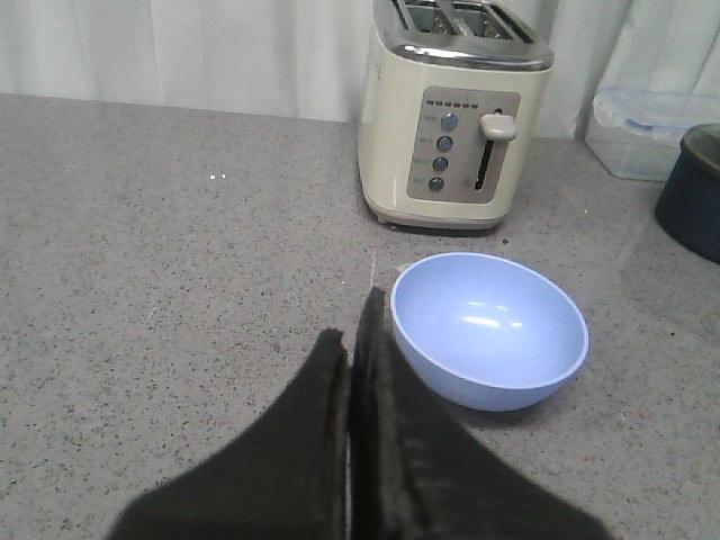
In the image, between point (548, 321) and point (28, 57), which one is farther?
point (28, 57)

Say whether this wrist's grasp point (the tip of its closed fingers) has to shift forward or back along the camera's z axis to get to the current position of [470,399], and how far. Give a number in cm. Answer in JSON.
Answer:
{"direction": "forward", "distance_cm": 22.8}

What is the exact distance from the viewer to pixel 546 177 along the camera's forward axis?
0.675 metres

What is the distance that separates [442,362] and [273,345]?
4.91 inches

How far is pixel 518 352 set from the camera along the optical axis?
1.356 feet

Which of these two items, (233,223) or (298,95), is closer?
(233,223)

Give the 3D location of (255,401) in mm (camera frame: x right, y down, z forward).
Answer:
(-70, 103, 371)

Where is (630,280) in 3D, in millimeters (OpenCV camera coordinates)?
(251, 31, 520)

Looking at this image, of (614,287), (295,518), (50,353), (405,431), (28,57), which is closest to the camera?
(295,518)

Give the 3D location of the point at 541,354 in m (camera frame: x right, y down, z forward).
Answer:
(0.131, 0.078, 0.402)

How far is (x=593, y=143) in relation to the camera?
0.739 m

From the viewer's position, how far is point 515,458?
1.164 ft

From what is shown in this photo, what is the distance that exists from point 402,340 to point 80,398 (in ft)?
0.691

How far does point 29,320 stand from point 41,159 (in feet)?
0.845

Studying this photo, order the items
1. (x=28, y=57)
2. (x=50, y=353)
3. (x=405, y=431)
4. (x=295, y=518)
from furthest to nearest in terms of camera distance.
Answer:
(x=28, y=57) → (x=50, y=353) → (x=405, y=431) → (x=295, y=518)

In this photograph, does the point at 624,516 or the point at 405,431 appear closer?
the point at 405,431

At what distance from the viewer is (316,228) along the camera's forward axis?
540 mm

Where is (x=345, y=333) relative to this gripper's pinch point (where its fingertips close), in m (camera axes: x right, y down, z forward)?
(-0.011, 0.034, 0.312)

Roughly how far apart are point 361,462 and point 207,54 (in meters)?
0.693

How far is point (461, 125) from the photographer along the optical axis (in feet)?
1.553

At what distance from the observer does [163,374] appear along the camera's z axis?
1.254 feet

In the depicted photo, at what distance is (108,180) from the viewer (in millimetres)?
576

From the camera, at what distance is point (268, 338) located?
417 mm

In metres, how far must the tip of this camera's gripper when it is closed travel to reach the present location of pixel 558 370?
0.291

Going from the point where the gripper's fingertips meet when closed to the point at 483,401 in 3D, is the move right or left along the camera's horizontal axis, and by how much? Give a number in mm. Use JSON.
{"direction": "right", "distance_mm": 76}

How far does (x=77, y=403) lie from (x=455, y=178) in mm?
345

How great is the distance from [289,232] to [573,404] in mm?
286
